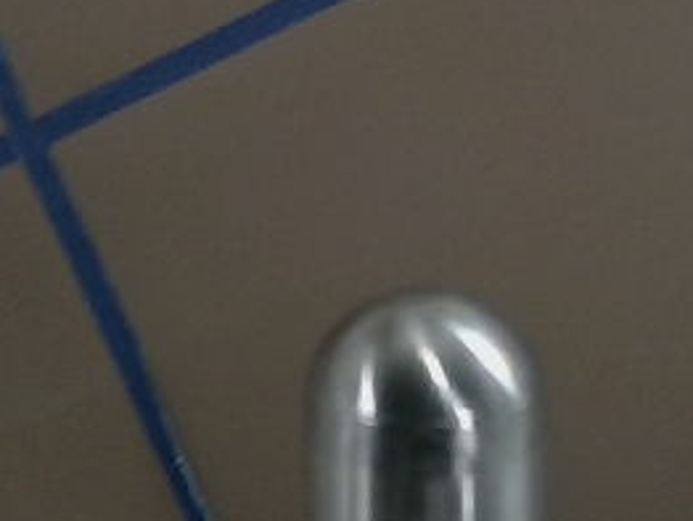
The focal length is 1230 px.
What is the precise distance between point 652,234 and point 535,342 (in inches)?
1.81

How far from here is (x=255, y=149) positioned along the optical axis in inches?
14.67

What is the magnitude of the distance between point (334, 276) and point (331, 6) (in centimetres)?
8.2

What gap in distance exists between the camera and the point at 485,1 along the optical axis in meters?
0.365

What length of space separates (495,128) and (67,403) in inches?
6.07

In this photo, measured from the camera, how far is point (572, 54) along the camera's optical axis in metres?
0.362

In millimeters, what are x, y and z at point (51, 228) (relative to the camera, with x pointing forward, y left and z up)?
(380, 91, 10)

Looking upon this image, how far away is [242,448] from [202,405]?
17 millimetres

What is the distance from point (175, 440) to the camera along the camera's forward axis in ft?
1.223

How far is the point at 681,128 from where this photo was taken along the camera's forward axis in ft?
1.171

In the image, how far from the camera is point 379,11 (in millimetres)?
369

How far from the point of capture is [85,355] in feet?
1.237

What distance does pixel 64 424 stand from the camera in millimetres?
377

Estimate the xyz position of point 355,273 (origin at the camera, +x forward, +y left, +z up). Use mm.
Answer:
(367, -3, -4)

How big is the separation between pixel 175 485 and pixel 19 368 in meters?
0.060

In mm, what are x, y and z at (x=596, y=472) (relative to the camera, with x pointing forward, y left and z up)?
(357, -72, -61)

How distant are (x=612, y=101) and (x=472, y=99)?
0.134ft

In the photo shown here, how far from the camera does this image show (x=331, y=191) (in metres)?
0.369
